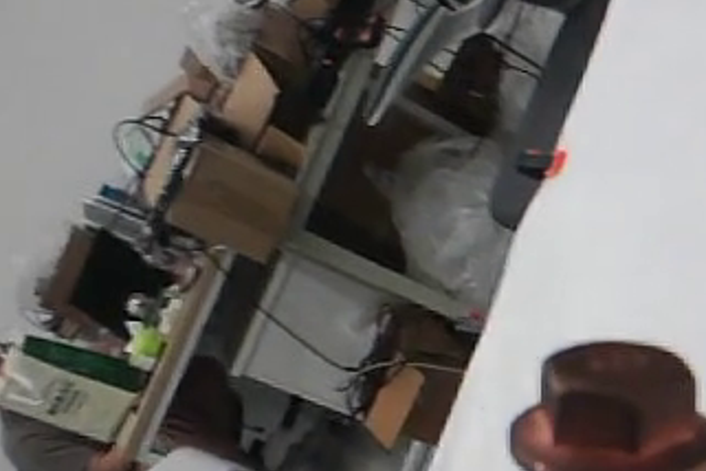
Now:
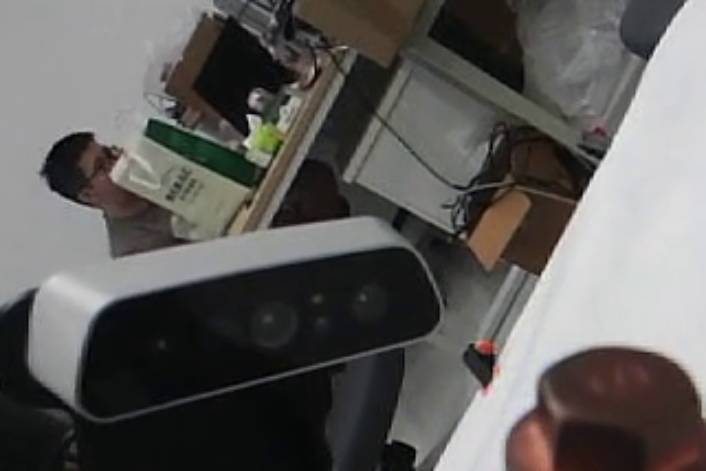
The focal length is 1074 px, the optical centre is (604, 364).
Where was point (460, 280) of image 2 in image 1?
[360, 459]
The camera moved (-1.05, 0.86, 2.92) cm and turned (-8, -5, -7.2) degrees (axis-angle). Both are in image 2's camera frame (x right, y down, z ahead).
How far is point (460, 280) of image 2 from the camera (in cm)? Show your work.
Same point in image 1: (360, 459)
Lens distortion: small
Without the rotation = (360, 459) rotated by (8, 5, 7.2) degrees = (457, 284)
Shift in y = 284 - 280 = 4 px, too small to triangulate
Depth ≈ 294.1 cm
